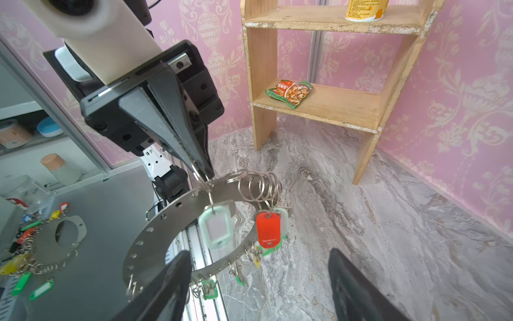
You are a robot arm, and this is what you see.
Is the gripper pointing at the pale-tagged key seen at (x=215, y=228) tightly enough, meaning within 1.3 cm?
no
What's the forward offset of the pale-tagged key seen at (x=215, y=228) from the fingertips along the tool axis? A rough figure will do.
3 cm
